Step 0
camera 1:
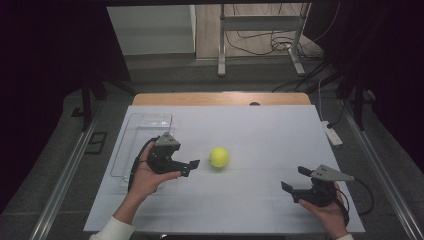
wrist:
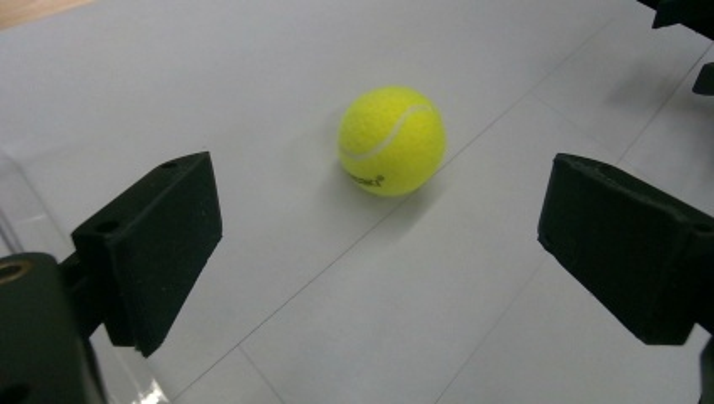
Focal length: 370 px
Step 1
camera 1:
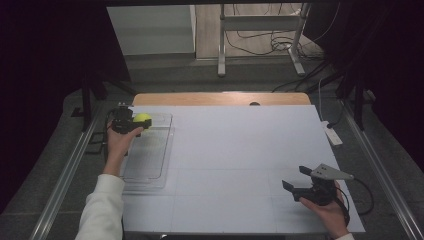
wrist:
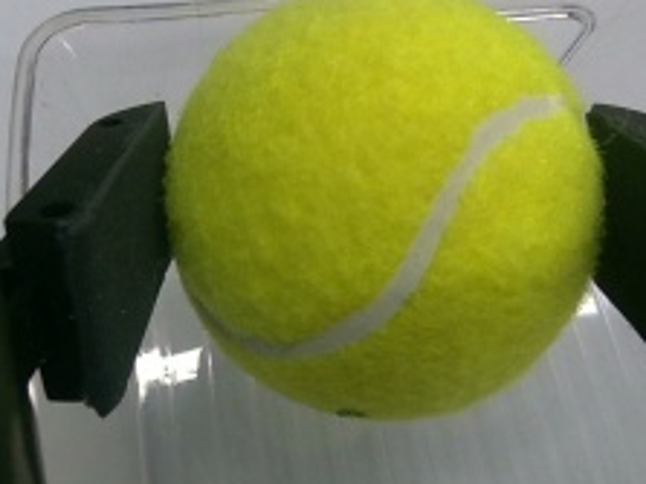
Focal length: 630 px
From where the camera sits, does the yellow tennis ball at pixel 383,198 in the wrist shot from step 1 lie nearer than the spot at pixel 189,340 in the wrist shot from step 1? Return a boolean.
True
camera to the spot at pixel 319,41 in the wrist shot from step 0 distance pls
312 mm.
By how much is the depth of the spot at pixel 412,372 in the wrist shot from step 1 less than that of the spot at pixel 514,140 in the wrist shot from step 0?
201 mm.
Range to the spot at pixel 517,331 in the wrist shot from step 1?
89 mm.
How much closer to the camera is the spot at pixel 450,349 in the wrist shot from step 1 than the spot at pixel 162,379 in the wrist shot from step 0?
88 mm.
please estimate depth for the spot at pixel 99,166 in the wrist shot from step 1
86 mm.
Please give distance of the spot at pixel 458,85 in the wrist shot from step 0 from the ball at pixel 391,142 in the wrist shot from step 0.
151 mm.
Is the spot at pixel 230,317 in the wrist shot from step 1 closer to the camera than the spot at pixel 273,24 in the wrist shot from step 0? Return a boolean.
True
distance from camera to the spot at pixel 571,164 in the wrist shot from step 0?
84 mm.
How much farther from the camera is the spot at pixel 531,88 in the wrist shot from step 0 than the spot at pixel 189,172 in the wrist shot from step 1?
231 mm.
